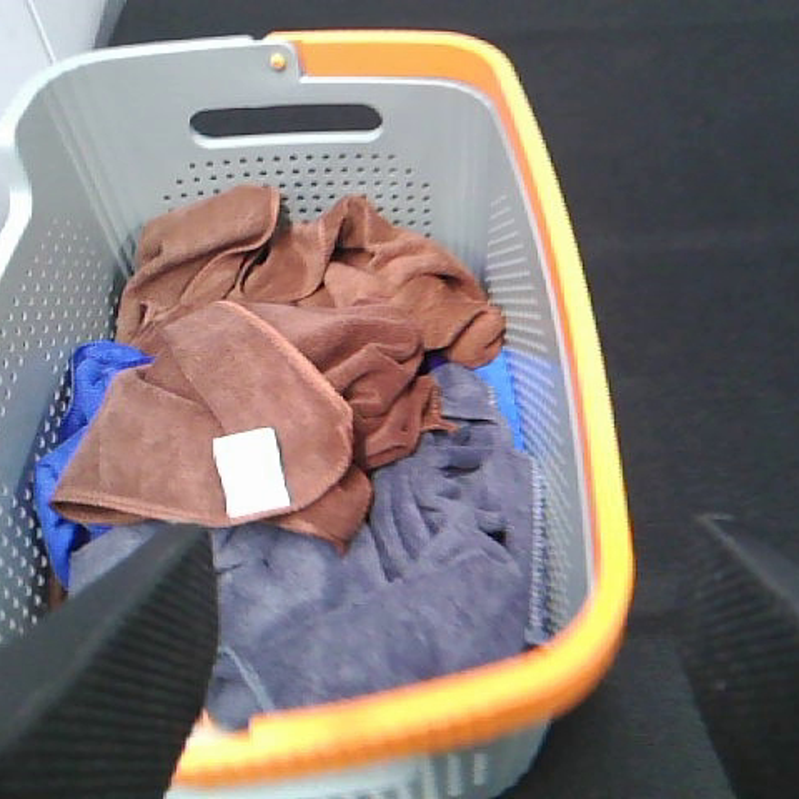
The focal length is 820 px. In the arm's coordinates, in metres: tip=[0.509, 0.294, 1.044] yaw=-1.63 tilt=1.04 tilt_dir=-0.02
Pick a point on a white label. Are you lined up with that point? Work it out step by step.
White label: pixel (245, 456)
Spot straight below the gripper: below the image
Offset right in the image ~ -0.093 m
Offset up in the image ~ 0.141 m
Image right, in the arm's axes = (cos(yaw), sin(yaw)) = (cos(-1.63), sin(-1.63)) = (-0.059, -0.998)
Image up, in the arm's axes = (-sin(yaw), cos(yaw)) = (0.998, -0.059)
Move = offset right * image right + offset up * image up = -0.093 * (-0.059, -0.998) + 0.141 * (0.998, -0.059) = (0.146, 0.084) m
Target = tip + move = (0.509, 0.294) + (0.146, 0.084) = (0.655, 0.378) m
Distance to move = sqrt(0.146**2 + 0.084**2) = 0.168 m
Lined up (within 0.02 m)? 0.168 >= 0.02, so no
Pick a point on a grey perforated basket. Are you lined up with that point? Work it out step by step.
Grey perforated basket: pixel (105, 153)
Spot straight below the gripper: below the image
Offset right in the image ~ -0.208 m
Offset up in the image ~ 0.352 m
Image right, in the arm's axes = (cos(yaw), sin(yaw)) = (cos(-1.63), sin(-1.63)) = (-0.059, -0.998)
Image up, in the arm's axes = (-sin(yaw), cos(yaw)) = (0.998, -0.059)
Move = offset right * image right + offset up * image up = -0.208 * (-0.059, -0.998) + 0.352 * (0.998, -0.059) = (0.364, 0.187) m
Target = tip + move = (0.509, 0.294) + (0.364, 0.187) = (0.873, 0.481) m
Distance to move = sqrt(0.364**2 + 0.187**2) = 0.409 m
Lined up (within 0.02 m)? 0.409 >= 0.02, so no
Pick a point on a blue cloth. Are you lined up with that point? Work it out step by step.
Blue cloth: pixel (99, 362)
Spot straight below the gripper: below the image
Offset right in the image ~ -0.200 m
Offset up in the image ~ 0.236 m
Image right, in the arm's axes = (cos(yaw), sin(yaw)) = (cos(-1.63), sin(-1.63)) = (-0.059, -0.998)
Image up, in the arm's axes = (-sin(yaw), cos(yaw)) = (0.998, -0.059)
Move = offset right * image right + offset up * image up = -0.200 * (-0.059, -0.998) + 0.236 * (0.998, -0.059) = (0.247, 0.186) m
Target = tip + move = (0.509, 0.294) + (0.247, 0.186) = (0.756, 0.480) m
Distance to move = sqrt(0.247**2 + 0.186**2) = 0.309 m
Lined up (within 0.02 m)? 0.309 >= 0.02, so no
